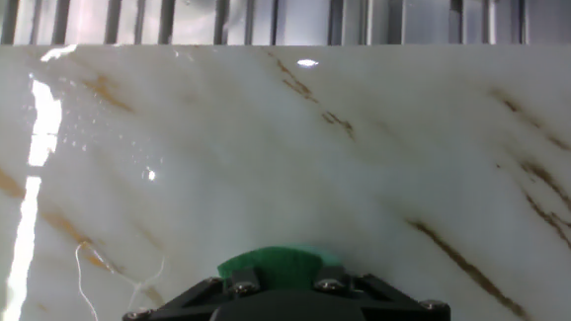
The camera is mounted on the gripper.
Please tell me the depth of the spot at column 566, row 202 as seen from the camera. 10.8 inches
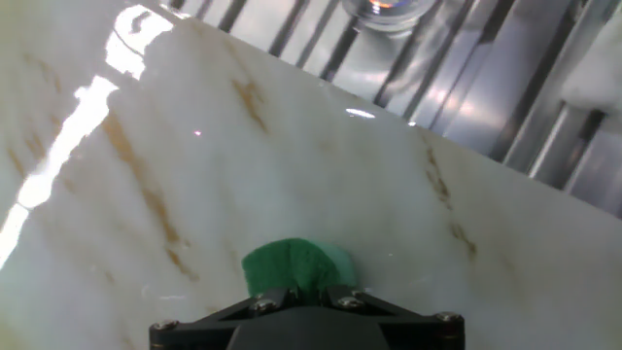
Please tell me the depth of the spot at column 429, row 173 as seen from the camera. 10.9 inches
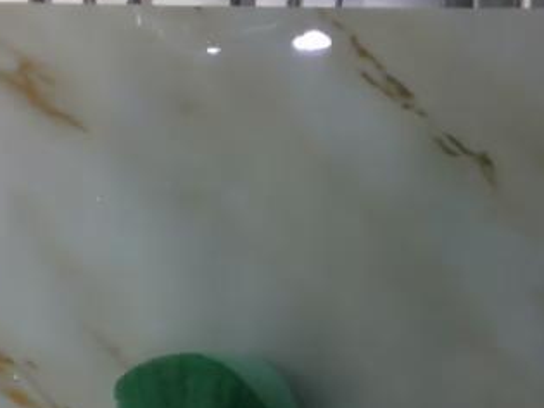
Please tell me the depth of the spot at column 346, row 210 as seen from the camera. 11.2 inches
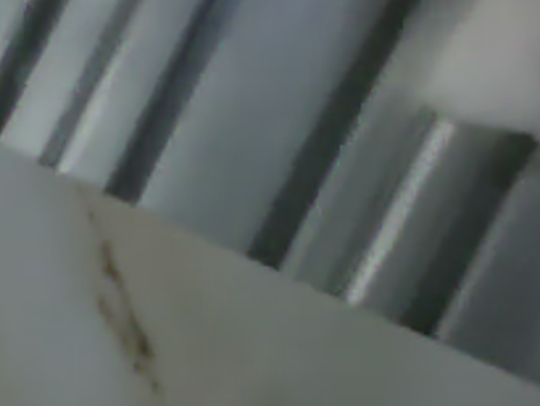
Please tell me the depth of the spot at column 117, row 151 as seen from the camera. 11.8 inches
